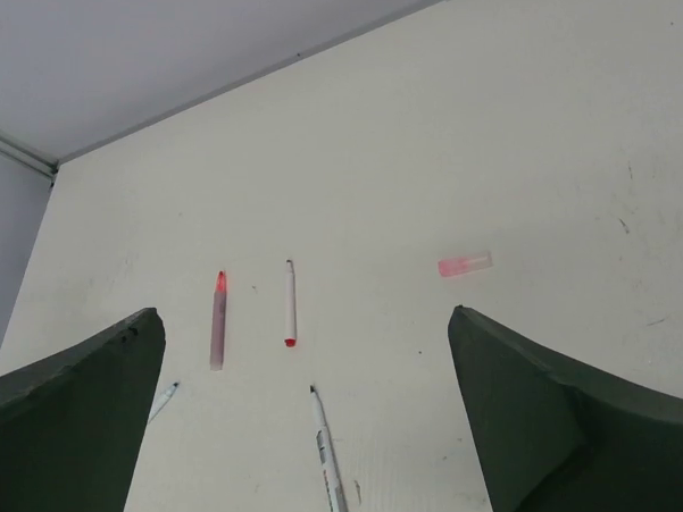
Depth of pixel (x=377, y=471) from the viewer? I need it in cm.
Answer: 35.6 cm
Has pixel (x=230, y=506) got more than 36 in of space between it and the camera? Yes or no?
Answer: no
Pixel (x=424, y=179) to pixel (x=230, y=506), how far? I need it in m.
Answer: 0.326 m
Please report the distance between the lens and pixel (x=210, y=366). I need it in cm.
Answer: 47.2 cm
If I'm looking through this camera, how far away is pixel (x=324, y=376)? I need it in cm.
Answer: 40.9 cm
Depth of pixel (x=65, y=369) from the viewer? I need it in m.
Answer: 0.090 m
